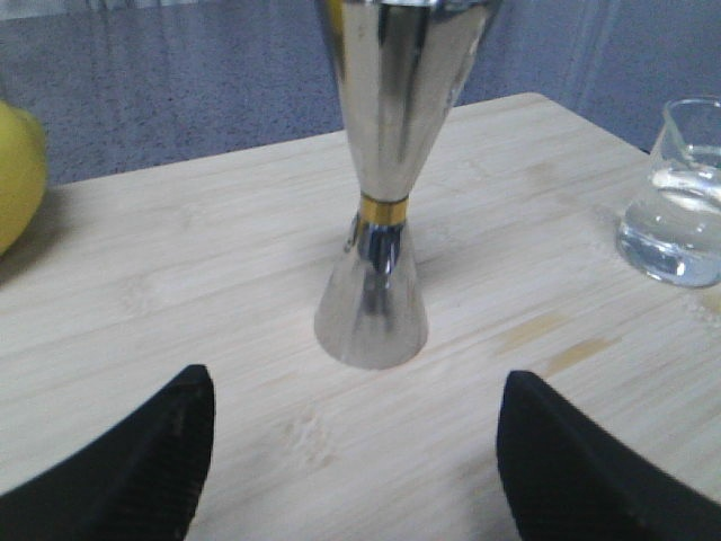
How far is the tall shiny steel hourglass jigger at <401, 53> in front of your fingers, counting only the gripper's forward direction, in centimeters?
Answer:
3.3 cm
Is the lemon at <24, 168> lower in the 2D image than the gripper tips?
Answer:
no
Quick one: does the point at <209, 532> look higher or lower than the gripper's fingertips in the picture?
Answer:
lower
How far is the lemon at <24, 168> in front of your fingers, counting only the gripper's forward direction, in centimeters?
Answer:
9.8 cm
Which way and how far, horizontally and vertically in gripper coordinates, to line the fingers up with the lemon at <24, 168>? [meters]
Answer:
left by 0.116 m, then up by 0.029 m
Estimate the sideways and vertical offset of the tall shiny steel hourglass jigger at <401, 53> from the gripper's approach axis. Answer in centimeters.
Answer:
right by 1.0 cm, then up by 6.9 cm
